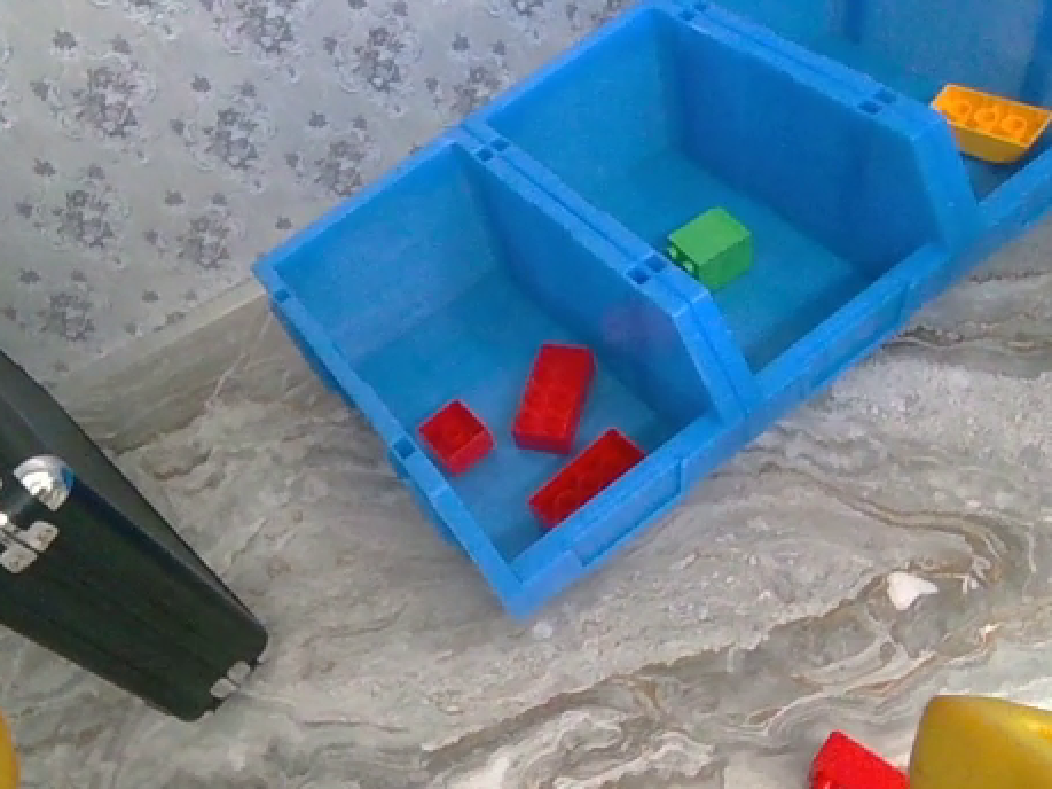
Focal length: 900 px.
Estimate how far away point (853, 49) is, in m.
0.631
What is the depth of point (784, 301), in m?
0.538
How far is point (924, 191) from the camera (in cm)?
45.0
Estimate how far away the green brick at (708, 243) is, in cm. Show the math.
True span ≈ 4.3 cm
Edge pixels: (693, 221), (733, 280)
Span in the image = √((733 - 693)² + (280 - 221)²) = 71 px
Distance from the camera = focal length · true span / span in the image = 900 · 4.3 / 71 = 54.5 cm
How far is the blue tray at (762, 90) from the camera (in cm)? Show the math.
True span ≈ 24.8 cm
Edge pixels: (615, 21), (868, 350)
Span in the image = √((868 - 615)² + (350 - 21)²) = 415 px
Distance from the camera = focal length · true span / span in the image = 900 · 24.8 / 415 = 53.8 cm
